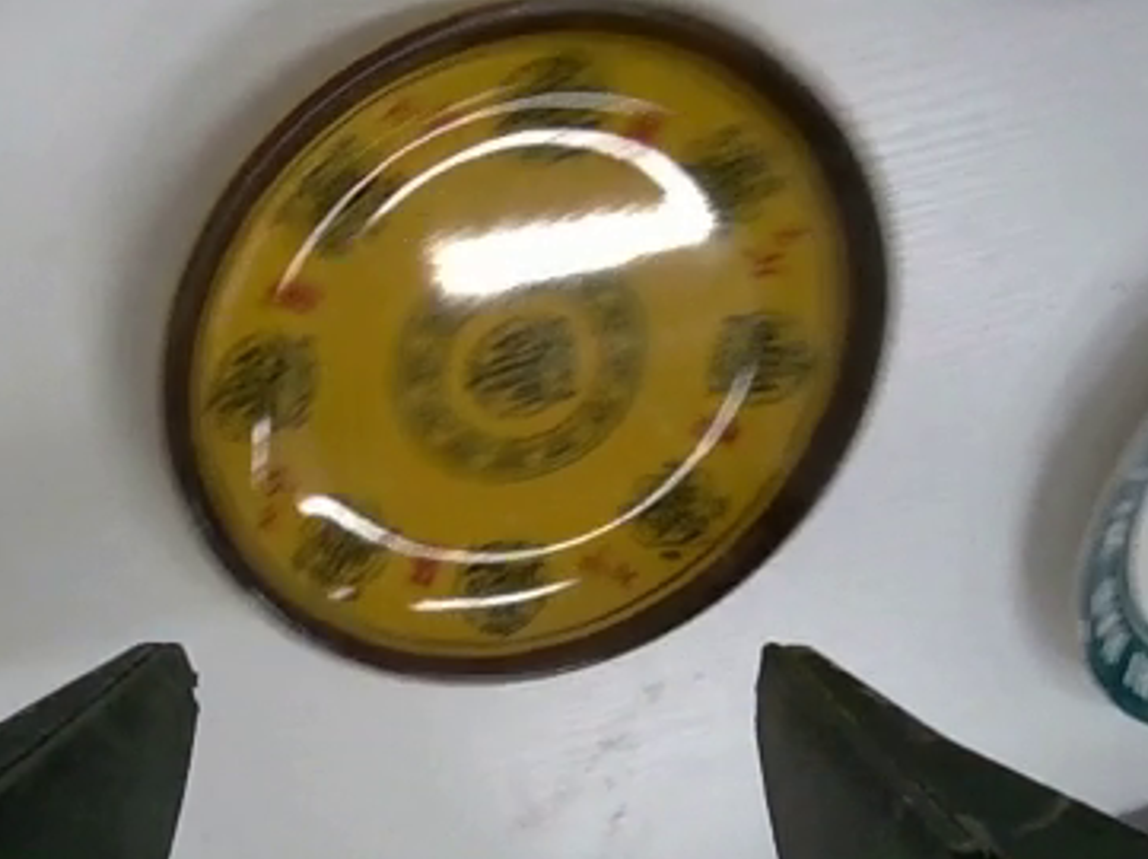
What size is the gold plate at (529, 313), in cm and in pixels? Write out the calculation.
Actual size: about 14.6 cm
Edges: (283, 612), (773, 60)
Size in pixels = sqrt((773 - 283)^2 + (612 - 60)^2) = 738 px
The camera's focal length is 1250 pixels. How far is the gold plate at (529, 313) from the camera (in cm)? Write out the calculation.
Depth = focal length * actual size / size in pixels = 1250 * 14.6 / 738 = 24.7 cm
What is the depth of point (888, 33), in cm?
24.4
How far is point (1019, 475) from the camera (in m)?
0.324
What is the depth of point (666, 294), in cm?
25.8
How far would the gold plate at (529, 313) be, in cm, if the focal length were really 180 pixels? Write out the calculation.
Depth = focal length * actual size / size in pixels = 180 * 14.6 / 738 = 3.6 cm
